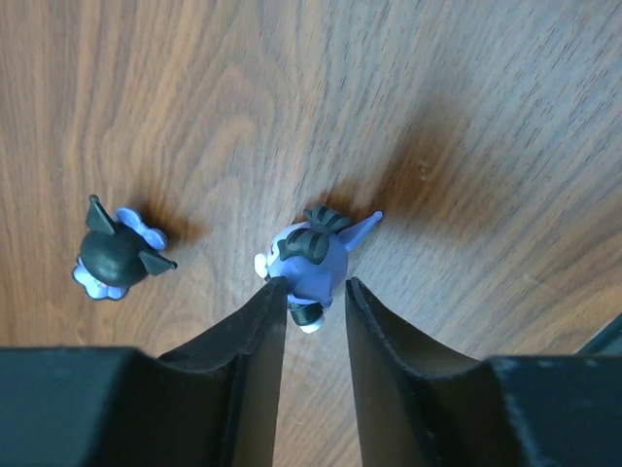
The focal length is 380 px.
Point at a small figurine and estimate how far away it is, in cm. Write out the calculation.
Location: (309, 252)
Edges: (277, 235), (345, 273)
Apparent size = sqrt((345 - 277)^2 + (273 - 235)^2) = 78 px
Physical size ≈ 3.1 cm
Depth = focal length * physical size / apparent size = 380 * 3.1 / 78 = 15.1 cm
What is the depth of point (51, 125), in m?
0.203
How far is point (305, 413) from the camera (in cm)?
23.5
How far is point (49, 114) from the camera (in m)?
0.200
